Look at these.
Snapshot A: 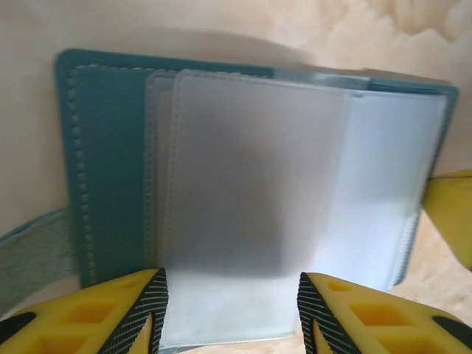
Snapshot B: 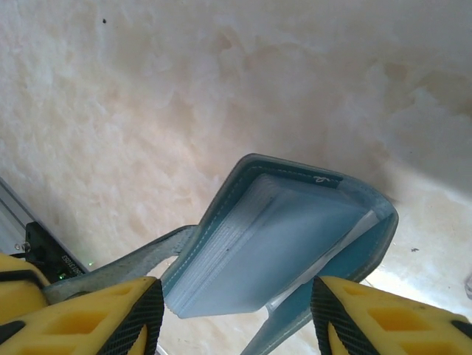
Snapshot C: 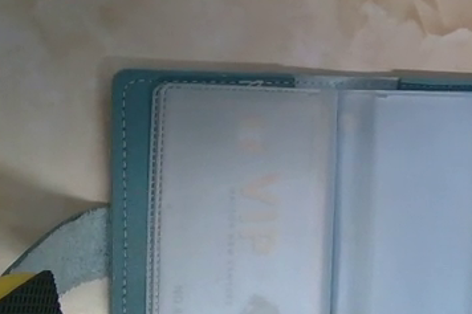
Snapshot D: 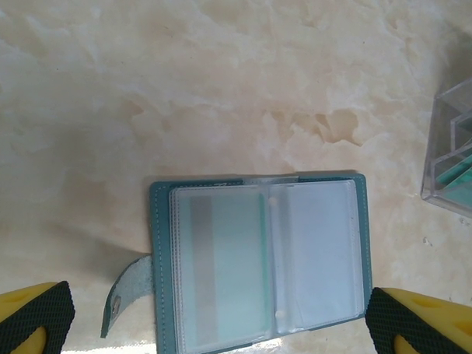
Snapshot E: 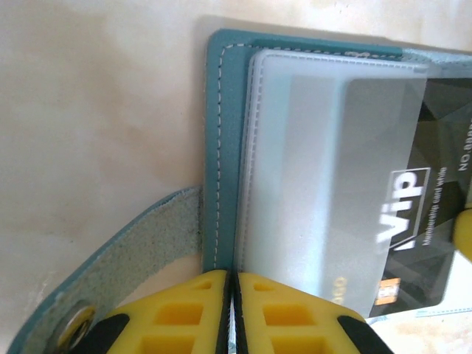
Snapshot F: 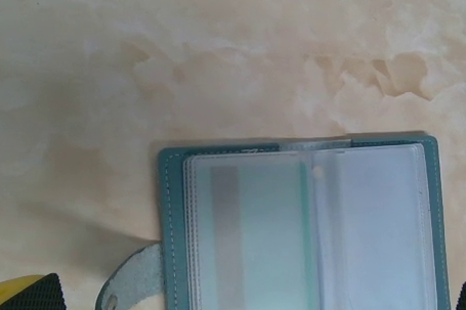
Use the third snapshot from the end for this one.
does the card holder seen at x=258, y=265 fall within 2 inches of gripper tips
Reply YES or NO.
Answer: NO
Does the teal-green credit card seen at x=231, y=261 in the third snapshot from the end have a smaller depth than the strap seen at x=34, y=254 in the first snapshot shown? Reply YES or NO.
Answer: NO
